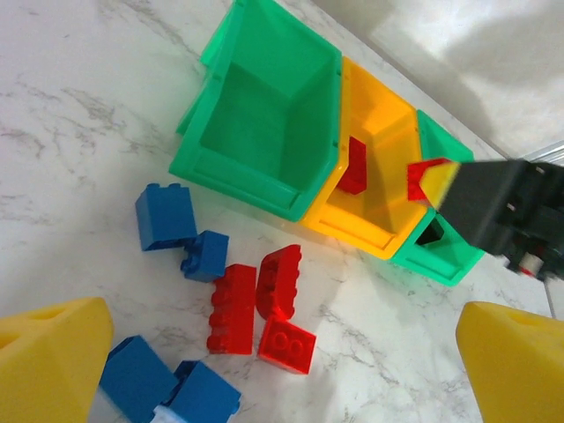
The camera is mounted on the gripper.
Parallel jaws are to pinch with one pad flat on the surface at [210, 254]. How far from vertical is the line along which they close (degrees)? 2°
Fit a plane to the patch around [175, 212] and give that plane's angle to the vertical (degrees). 89°
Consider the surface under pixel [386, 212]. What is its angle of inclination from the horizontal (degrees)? 87°
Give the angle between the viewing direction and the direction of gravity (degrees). 41°
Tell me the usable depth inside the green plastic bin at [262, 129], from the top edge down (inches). 3.0 in
